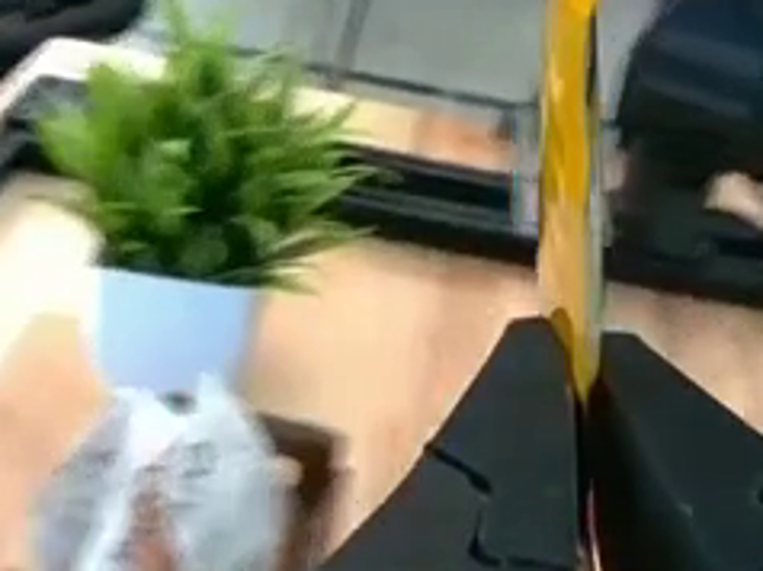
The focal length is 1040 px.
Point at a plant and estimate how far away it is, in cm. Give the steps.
Pixel: (213, 171)
Opposite edges: (103, 67), (303, 261)
Size in the image = √((303 − 103)² + (261 − 67)²) = 279 px
Real size ≈ 10.5 cm
Depth = focal length × real size / size in the image = 1040 × 10.5 / 279 = 39.1 cm
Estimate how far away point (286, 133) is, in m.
0.401
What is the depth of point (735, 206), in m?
0.666
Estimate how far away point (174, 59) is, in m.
0.398
